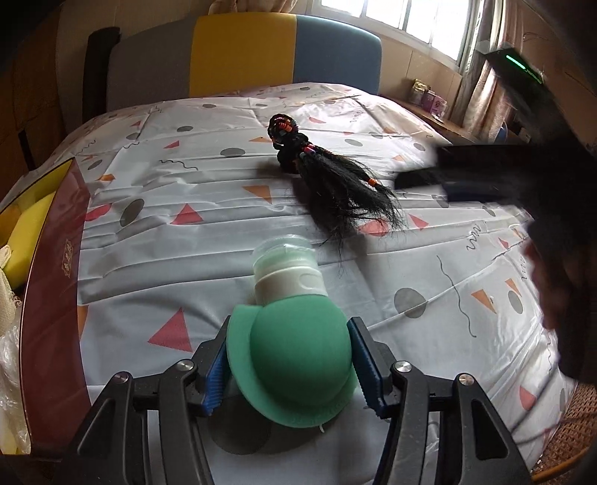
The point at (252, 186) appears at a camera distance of 210 mm.
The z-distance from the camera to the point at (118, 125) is 328 mm.
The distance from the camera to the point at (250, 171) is 229 mm.
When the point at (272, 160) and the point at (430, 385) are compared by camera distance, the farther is the point at (272, 160).
